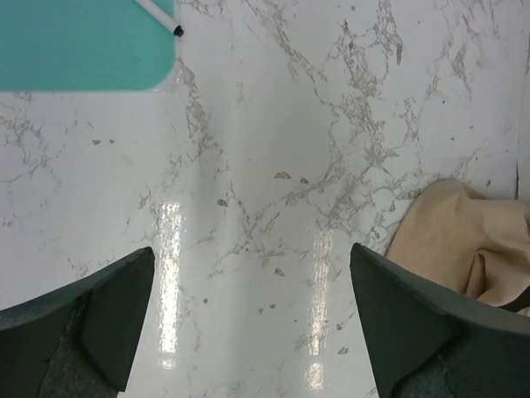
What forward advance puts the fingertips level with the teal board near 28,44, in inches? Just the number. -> 8.7
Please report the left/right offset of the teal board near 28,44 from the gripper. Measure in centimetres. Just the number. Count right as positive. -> -19.5
